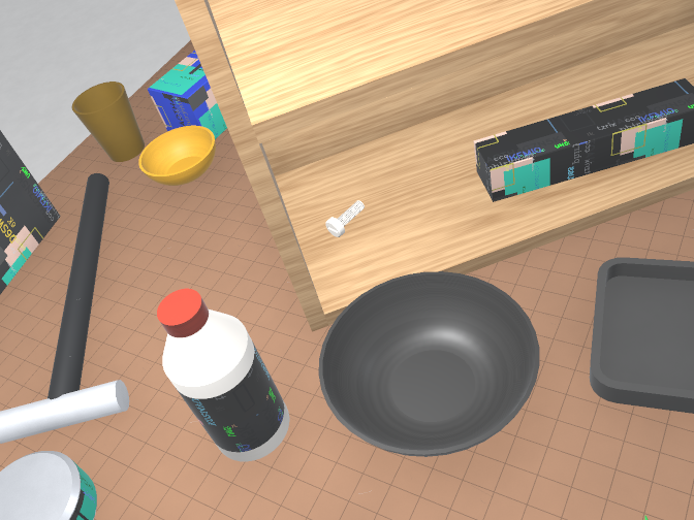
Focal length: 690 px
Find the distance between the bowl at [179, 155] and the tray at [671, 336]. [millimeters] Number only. 557
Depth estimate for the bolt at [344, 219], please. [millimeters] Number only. 637
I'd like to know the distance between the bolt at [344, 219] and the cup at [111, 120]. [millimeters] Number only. 335
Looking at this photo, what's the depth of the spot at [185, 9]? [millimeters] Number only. 381
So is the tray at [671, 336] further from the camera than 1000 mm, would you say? No
